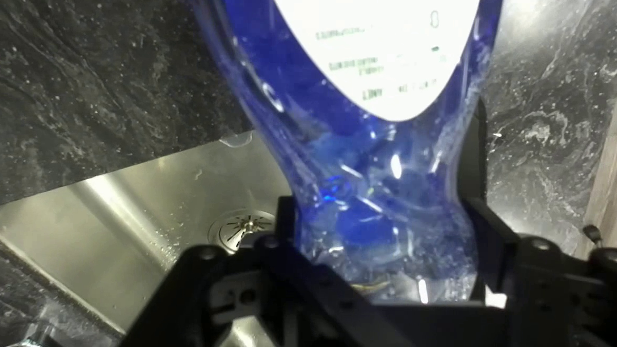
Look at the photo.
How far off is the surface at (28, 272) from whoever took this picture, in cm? 35.1cm.
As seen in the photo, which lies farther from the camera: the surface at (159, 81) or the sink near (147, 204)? The sink near (147, 204).
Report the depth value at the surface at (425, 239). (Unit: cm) 15.4cm.
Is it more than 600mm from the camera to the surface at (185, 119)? No.
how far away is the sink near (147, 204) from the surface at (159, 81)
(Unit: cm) 29.0cm.
